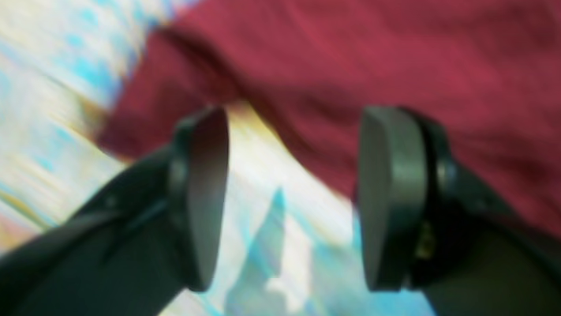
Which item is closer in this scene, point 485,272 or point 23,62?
point 485,272

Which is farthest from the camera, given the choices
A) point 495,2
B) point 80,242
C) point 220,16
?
point 220,16

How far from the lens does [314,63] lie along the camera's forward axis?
0.782ft

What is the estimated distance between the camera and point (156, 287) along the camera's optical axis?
0.300 feet

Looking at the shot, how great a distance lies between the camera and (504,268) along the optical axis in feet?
0.225

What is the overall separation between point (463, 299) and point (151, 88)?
0.732 feet

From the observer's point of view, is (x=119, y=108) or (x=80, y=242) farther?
(x=119, y=108)

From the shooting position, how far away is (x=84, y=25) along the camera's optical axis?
11.03 inches

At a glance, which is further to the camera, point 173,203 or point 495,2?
point 495,2

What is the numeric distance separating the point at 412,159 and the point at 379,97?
0.149 metres

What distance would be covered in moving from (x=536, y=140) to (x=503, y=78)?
35 millimetres

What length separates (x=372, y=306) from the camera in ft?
0.705

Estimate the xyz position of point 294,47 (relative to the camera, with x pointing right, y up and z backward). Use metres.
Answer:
(0.009, 0.063, -0.243)

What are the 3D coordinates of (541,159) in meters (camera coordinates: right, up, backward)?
(0.129, -0.001, -0.202)

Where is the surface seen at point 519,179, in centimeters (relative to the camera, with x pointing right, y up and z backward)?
(11.9, -1.1, -20.6)

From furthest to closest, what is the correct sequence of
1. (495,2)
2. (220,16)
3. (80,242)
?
(220,16)
(495,2)
(80,242)

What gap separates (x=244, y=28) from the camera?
0.829 feet

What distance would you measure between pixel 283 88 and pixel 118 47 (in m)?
0.110

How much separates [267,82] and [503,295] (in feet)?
0.631

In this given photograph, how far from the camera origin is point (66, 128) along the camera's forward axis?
0.272 meters

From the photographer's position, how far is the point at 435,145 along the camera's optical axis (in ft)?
0.281

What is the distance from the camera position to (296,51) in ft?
0.795

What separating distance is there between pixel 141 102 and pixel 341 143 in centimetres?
12.3
